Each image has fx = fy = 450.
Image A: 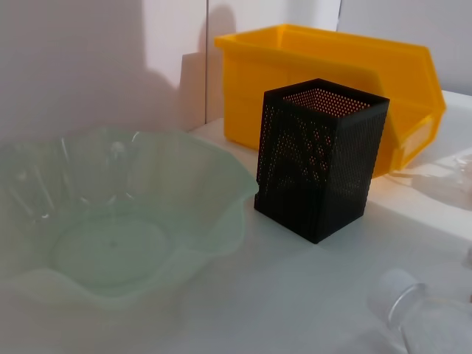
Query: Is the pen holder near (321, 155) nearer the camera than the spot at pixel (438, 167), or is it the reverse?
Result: pen holder near (321, 155)
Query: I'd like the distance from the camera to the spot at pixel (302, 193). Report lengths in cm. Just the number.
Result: 35.7
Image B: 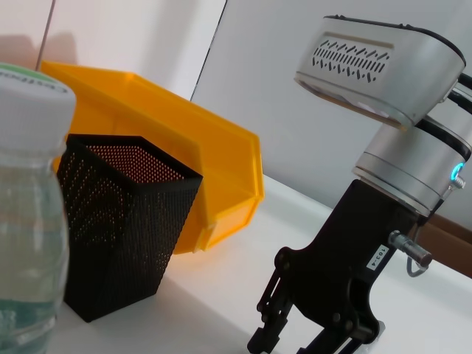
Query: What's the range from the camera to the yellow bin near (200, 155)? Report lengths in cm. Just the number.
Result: 36.6
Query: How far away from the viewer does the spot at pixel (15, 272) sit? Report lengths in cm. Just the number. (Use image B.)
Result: 14.1
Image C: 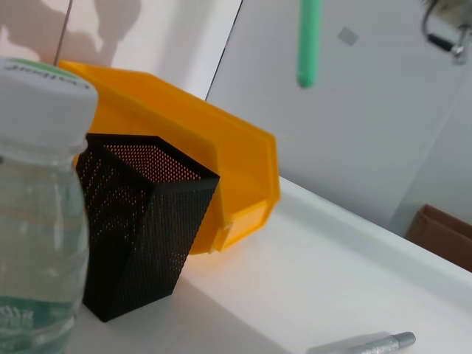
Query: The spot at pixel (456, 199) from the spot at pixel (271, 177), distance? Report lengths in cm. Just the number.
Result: 253.6
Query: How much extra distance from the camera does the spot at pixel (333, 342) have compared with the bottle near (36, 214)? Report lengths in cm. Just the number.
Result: 25.6
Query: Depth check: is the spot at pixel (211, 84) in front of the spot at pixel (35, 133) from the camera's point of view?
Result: nope
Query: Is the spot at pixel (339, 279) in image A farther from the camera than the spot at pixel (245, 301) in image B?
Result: nope
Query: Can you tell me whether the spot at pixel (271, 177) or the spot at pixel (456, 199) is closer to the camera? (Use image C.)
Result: spot at pixel (271, 177)
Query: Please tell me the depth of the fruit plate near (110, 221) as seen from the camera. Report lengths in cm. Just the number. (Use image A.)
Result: 38.1
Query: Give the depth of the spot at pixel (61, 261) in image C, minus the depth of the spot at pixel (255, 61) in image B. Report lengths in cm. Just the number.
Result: -68.8
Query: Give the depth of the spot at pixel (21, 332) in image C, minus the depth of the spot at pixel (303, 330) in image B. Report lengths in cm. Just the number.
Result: -26.4
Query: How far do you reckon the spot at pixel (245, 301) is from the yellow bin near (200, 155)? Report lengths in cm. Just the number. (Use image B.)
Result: 14.4
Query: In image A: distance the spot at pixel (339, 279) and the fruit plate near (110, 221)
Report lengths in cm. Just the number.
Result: 19.2
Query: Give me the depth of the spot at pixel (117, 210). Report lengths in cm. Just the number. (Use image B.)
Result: 28.8
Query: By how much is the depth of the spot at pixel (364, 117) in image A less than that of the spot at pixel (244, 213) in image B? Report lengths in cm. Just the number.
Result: 13.8
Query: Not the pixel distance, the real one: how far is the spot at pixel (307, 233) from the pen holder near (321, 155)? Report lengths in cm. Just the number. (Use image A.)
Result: 7.1
